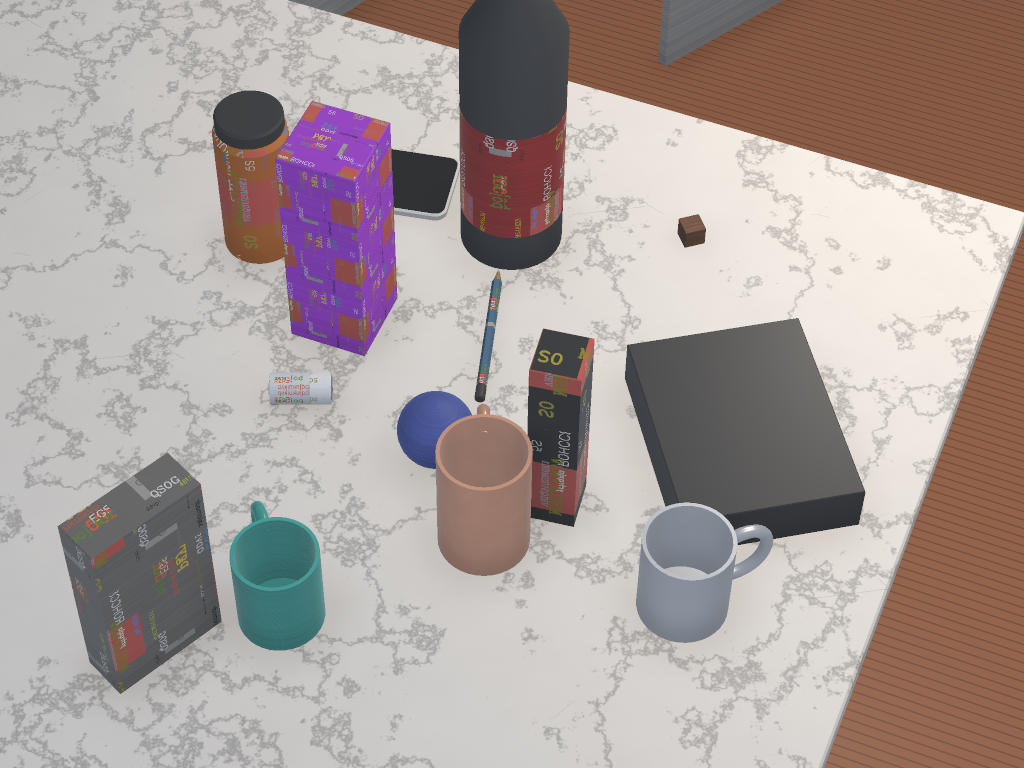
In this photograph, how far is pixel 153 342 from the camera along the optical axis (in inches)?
76.79

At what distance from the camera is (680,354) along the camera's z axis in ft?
6.203

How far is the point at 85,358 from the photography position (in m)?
1.939

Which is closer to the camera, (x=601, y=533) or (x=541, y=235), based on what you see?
(x=601, y=533)

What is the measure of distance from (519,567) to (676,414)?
17.6 centimetres

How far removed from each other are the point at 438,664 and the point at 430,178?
49.9cm

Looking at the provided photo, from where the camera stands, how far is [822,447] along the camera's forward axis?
1832 millimetres

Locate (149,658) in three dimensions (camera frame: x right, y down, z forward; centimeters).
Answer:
(-26.8, 20.3, 173.2)

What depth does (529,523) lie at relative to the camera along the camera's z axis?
179.9 centimetres

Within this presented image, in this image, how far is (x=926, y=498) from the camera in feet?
8.734

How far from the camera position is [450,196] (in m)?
2.052

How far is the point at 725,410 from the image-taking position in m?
1.854

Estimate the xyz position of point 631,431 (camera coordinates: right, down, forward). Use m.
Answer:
(0.097, 0.038, 1.896)

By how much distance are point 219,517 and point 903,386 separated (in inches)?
22.37

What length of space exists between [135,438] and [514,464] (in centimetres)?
31.9

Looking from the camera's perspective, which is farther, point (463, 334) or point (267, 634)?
point (463, 334)

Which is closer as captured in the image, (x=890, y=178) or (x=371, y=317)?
(x=371, y=317)
